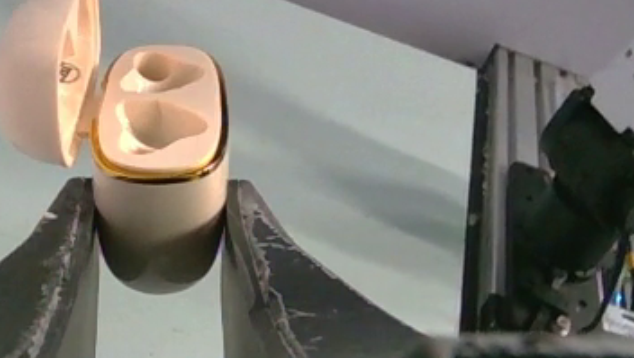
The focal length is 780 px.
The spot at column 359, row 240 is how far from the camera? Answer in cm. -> 62.4 cm
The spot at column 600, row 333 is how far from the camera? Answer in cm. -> 63.4 cm
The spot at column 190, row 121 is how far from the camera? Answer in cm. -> 12.3 cm
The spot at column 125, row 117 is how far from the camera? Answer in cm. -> 12.2 cm
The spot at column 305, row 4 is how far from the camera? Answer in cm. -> 92.2 cm
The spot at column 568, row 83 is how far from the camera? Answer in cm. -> 90.4 cm
